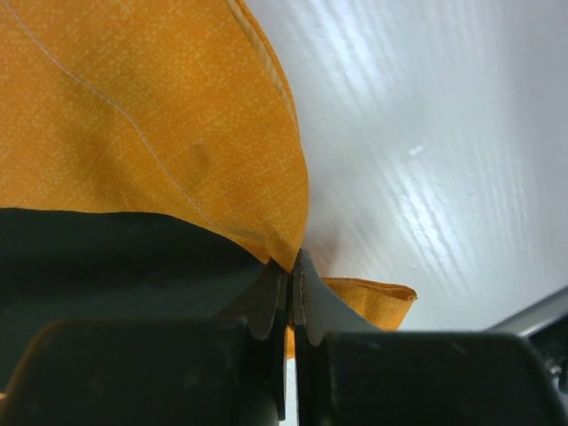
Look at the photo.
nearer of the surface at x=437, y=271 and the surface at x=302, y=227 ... the surface at x=302, y=227
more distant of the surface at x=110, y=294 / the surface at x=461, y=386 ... the surface at x=110, y=294
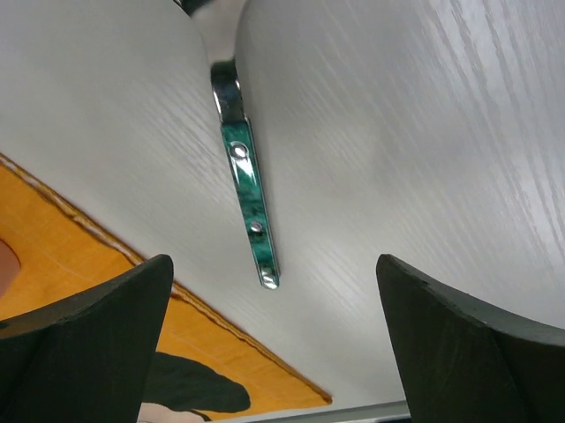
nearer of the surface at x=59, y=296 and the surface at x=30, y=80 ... the surface at x=30, y=80
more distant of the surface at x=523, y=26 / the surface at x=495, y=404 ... the surface at x=523, y=26
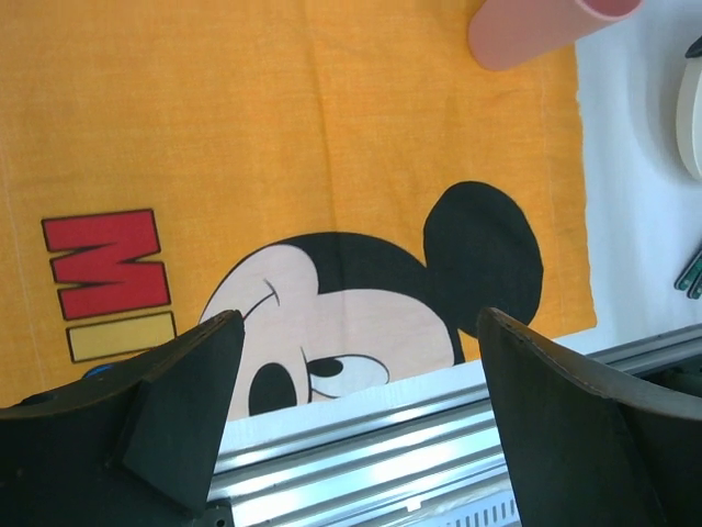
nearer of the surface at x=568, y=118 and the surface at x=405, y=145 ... the surface at x=405, y=145
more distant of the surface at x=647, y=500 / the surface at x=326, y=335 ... the surface at x=326, y=335
